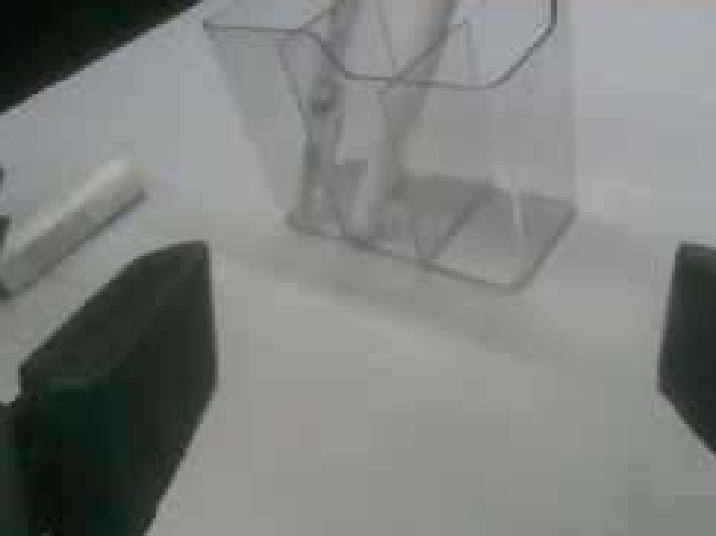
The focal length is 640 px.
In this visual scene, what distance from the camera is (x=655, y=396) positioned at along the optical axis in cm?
19.8

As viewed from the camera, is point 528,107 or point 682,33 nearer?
point 528,107

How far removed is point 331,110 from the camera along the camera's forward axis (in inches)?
9.21

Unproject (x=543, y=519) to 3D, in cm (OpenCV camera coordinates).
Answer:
(5.2, 7.0, 17.9)

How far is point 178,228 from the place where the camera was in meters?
0.33

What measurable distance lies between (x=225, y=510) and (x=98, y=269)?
0.16m

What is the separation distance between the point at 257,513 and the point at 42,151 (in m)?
0.34

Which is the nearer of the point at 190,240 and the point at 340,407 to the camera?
the point at 340,407

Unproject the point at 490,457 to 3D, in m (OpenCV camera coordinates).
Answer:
(0.041, 0.058, 0.197)

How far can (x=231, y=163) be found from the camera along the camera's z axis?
0.37 meters

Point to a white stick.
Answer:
[425, 42]

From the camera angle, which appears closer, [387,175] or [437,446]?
[437,446]

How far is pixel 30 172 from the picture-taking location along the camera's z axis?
1.399 feet

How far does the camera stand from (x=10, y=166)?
44.1 centimetres

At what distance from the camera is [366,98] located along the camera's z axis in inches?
8.57

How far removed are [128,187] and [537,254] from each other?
0.743 feet

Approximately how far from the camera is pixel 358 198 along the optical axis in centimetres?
26.2

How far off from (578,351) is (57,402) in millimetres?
186

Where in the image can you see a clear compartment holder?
[508, 145]
